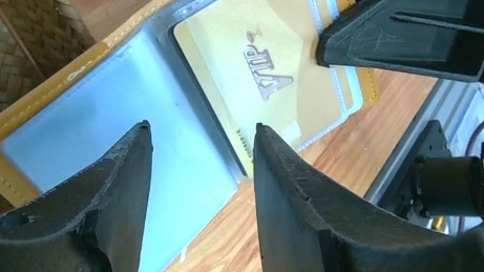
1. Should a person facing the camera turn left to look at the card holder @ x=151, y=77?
No.
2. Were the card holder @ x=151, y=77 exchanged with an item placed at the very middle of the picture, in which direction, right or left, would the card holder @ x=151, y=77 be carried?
Right.
